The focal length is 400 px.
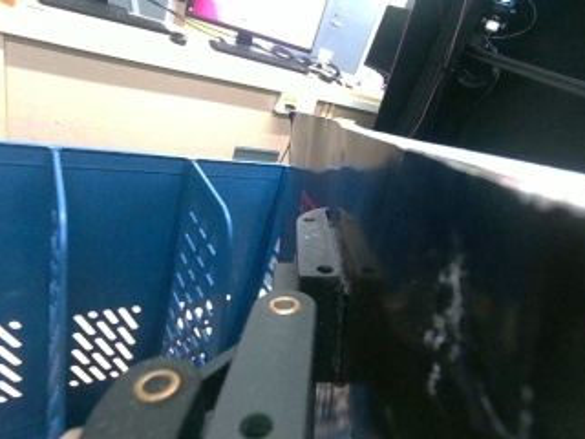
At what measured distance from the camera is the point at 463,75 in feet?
4.961

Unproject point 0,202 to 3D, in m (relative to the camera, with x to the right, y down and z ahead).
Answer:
(-0.172, -0.010, 0.235)

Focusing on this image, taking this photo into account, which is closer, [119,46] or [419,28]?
[119,46]

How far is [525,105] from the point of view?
1.386 m

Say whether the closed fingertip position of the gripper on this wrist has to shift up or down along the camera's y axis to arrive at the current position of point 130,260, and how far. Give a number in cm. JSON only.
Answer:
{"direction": "down", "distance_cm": 2.4}

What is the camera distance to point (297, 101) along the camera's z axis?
1.644 meters

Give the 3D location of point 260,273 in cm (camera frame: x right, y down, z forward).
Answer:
(-2.9, 4.9, 36.1)

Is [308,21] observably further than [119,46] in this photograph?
Yes

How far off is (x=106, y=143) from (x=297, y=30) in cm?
102.4

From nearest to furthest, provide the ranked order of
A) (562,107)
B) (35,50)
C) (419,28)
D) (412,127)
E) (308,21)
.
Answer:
1. (35,50)
2. (562,107)
3. (419,28)
4. (412,127)
5. (308,21)

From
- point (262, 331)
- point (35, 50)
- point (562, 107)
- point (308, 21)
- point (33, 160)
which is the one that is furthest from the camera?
point (308, 21)

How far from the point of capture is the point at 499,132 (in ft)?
4.834

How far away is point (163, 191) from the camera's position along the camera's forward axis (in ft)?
0.927

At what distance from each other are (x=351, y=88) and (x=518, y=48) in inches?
26.38

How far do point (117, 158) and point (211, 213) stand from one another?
2.81 inches

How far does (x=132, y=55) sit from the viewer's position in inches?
50.57

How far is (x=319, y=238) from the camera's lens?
102mm

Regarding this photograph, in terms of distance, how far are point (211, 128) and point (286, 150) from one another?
0.363 meters

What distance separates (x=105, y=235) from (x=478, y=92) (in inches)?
63.36

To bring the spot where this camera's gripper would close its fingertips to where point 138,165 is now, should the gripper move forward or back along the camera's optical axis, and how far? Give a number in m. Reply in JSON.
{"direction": "forward", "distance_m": 0.151}

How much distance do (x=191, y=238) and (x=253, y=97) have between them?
54.24 inches

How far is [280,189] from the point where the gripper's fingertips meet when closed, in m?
0.221

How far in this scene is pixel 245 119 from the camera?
5.267 feet

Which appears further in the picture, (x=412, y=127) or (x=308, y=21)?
(x=308, y=21)

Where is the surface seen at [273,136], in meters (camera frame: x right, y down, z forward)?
(-0.082, -0.357, 1.707)

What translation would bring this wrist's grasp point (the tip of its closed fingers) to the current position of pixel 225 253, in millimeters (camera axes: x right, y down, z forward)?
(-50, 12, 116)

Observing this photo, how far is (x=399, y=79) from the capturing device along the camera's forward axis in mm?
1507
